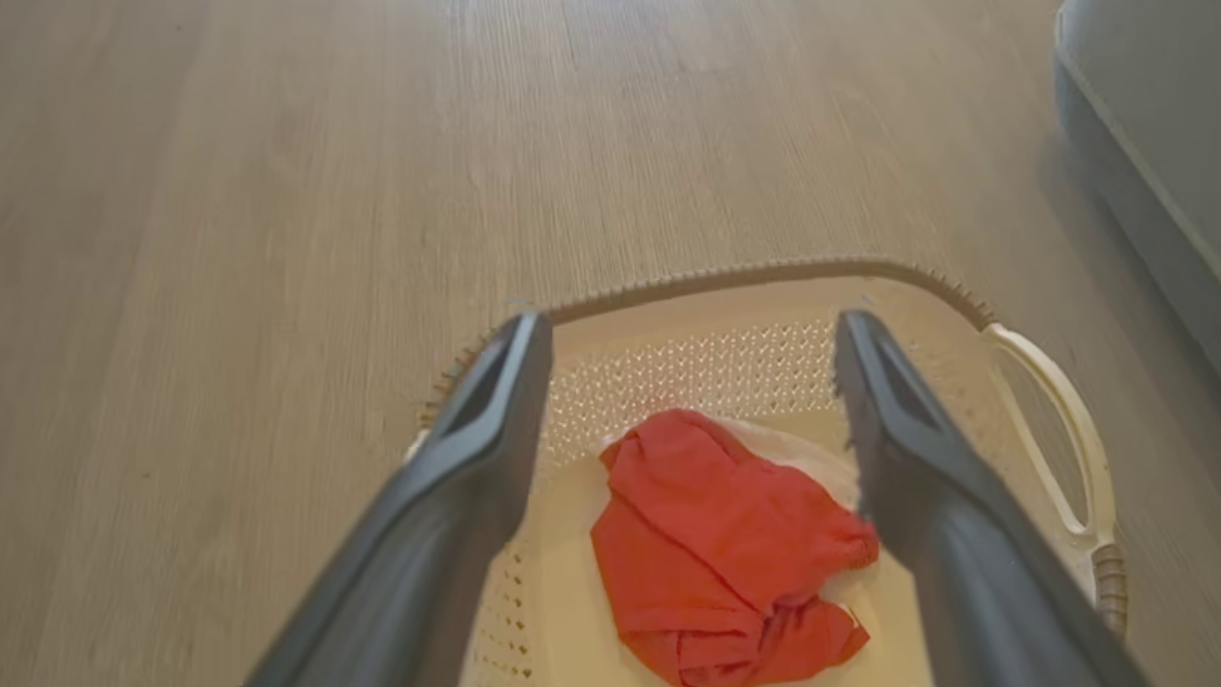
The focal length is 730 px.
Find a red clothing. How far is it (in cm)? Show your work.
Pixel: (722, 531)
Edge pixels: (609, 479), (843, 661)
Size in the image = sqrt((843 - 609)^2 + (661 - 479)^2) = 296 px
Real size: about 16.2 cm
Distance from the camera = focal length * real size / size in the image = 730 * 16.2 / 296 = 40.0 cm
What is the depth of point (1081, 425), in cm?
32.3
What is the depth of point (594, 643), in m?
0.407
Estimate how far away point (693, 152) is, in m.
0.659
